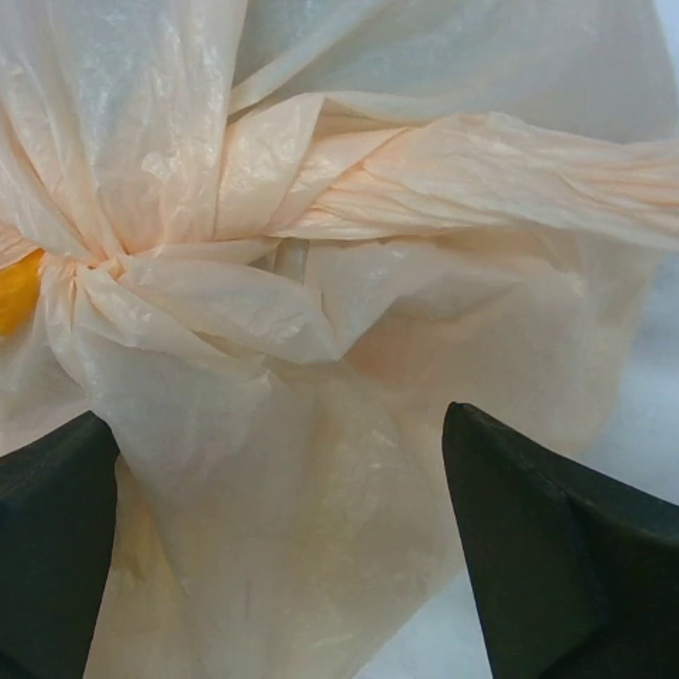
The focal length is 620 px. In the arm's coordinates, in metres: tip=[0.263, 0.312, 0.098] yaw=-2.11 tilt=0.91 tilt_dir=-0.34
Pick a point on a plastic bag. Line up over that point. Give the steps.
Plastic bag: at (169, 222)
Spot straight below the gripper: (349, 387)
Error right in the image ≈ -0.024 m
Error up in the image ≈ 0.045 m
Image right, in the arm's axes = (cos(yaw), sin(yaw)) = (cos(-2.11), sin(-2.11)) = (-0.513, -0.858)
Image up, in the arm's axes = (-sin(yaw), cos(yaw)) = (0.858, -0.513)
Move = error right · image right + error up · image up = -0.024 · (-0.513, -0.858) + 0.045 · (0.858, -0.513) = (0.051, -0.002) m
Goal = tip + move = (0.263, 0.312) + (0.051, -0.002) = (0.314, 0.310) m
Distance to move = √(0.051² + (-0.002)²) = 0.051 m
Already lined up (within 0.02 m)? 0.051 ≥ 0.02, so no
